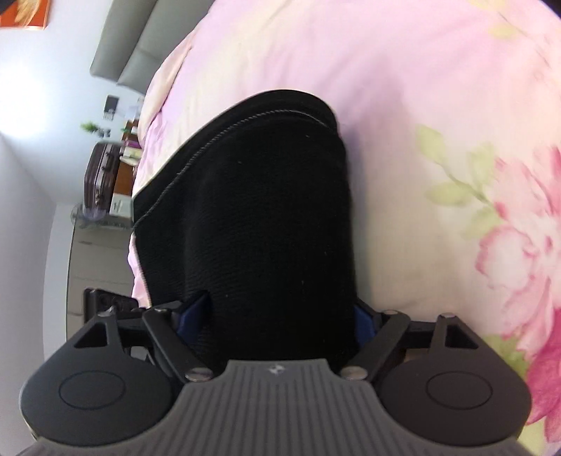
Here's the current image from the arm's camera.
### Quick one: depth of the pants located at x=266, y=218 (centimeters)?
12.5cm.

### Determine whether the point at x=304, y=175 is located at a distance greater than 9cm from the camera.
Yes.

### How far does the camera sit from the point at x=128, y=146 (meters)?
1.465m.

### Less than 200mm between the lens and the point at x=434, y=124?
Yes.

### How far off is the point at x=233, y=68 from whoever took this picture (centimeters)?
36.9cm.

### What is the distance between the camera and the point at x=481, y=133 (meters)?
0.091m.

